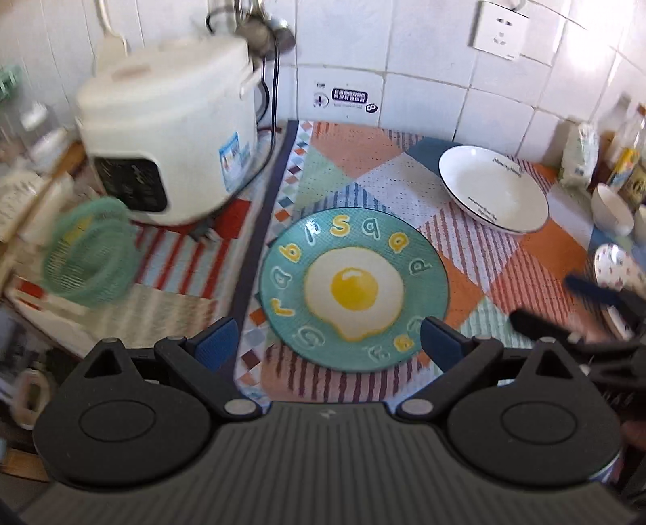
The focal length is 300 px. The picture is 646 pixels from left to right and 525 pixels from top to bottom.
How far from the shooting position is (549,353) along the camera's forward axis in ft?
0.24

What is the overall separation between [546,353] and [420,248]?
0.27 meters

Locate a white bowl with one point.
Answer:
[612,210]

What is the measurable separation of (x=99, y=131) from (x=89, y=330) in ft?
0.78

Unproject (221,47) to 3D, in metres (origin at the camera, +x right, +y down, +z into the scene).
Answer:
(-0.125, -0.243, 0.284)

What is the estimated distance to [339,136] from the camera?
501 mm

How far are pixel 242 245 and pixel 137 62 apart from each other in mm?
274

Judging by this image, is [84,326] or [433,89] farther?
[433,89]

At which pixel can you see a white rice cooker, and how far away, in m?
(170,145), 0.267 m

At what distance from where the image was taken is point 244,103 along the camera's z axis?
0.34 meters

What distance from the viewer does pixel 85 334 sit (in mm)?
282

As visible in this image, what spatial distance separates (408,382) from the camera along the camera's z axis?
0.27 metres

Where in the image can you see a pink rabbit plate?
[616,267]

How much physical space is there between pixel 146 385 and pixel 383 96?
1.745 ft

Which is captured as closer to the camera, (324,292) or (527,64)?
(324,292)

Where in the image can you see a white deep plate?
[493, 194]

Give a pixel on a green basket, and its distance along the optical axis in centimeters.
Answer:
[87,253], 31.9 centimeters

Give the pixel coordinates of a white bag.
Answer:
(579, 156)

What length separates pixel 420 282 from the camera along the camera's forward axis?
324mm

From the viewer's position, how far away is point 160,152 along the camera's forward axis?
26.7 cm

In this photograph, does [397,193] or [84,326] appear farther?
[397,193]

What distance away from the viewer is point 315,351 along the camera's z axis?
0.27 meters

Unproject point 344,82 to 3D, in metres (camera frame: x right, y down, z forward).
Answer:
(0.031, -0.289, 0.458)
